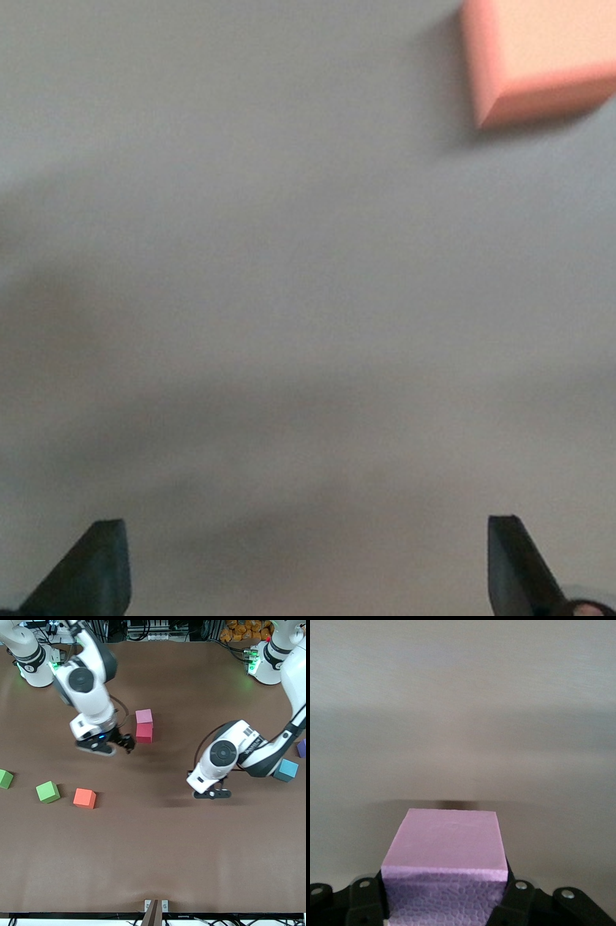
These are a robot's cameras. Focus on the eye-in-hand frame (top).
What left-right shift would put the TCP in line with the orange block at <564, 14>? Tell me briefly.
9.1 cm to the right, more or less.

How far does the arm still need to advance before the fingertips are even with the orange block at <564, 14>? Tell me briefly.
Roughly 7.9 cm ahead of the tips.

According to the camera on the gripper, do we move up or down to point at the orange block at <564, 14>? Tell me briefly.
Up, as the camera sees it.

